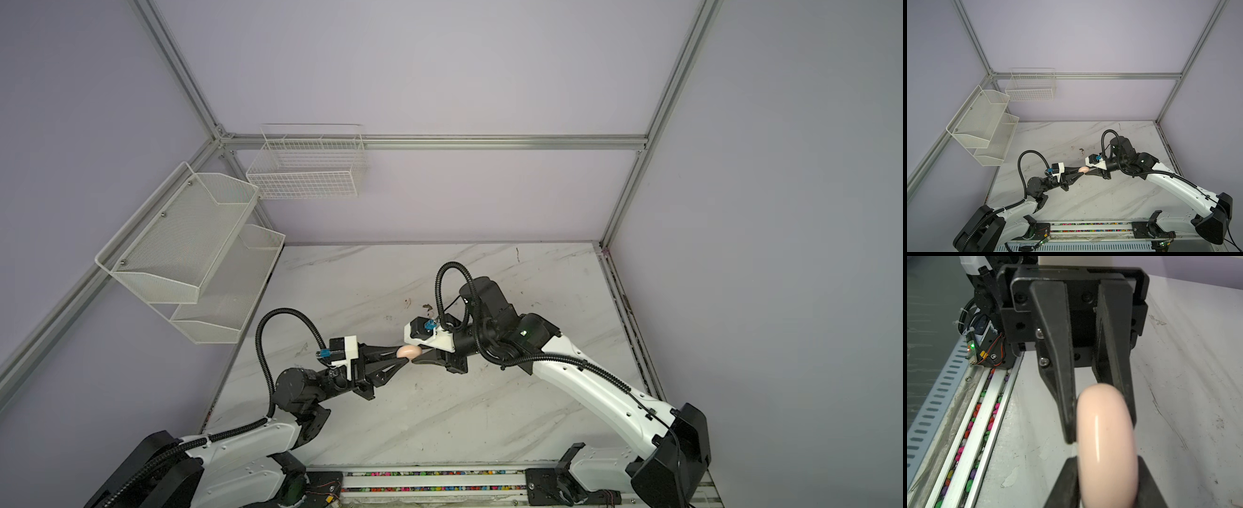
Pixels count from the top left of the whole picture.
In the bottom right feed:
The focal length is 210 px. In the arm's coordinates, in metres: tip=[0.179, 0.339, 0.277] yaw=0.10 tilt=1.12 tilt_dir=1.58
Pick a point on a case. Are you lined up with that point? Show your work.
Case: at (1105, 426)
Going straight down, the gripper lands at: (1103, 469)
Offset right in the image ≈ -0.005 m
Offset up in the image ≈ 0.008 m
Image right, in the arm's axes = (cos(yaw), sin(yaw)) = (cos(0.10), sin(0.10)) = (0.995, 0.100)
Image up, in the arm's axes = (-sin(yaw), cos(yaw)) = (-0.100, 0.995)
Move = offset right · image right + offset up · image up = -0.005 · (0.995, 0.100) + 0.008 · (-0.100, 0.995) = (-0.006, 0.007) m
New position = tip + move = (0.179, 0.339) + (-0.006, 0.007) = (0.173, 0.346) m
Length of the move = √((-0.006)² + 0.007²) = 0.009 m
Lined up (within 0.02 m)? 0.009 < 0.02, so yes
